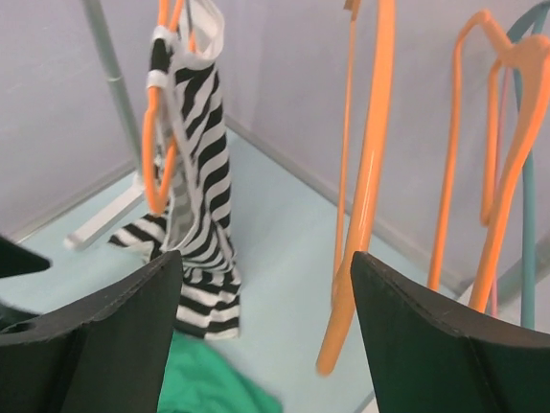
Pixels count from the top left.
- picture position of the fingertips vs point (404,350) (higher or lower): higher
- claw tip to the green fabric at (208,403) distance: 0.443 meters
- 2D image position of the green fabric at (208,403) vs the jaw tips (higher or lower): lower
